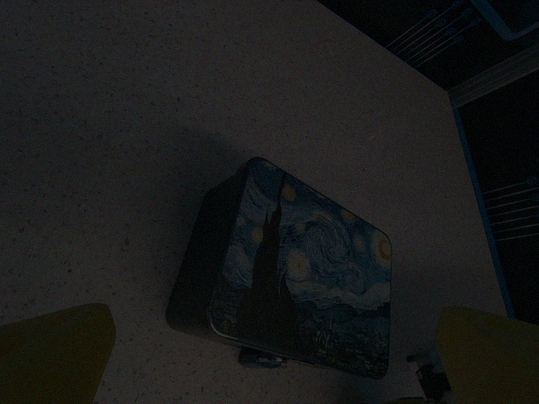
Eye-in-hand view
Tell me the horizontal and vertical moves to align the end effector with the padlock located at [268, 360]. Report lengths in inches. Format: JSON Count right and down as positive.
{"right_in": -0.2, "down_in": 5.8}
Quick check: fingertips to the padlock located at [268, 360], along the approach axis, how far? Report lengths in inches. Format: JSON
{"result_in": 3.9}
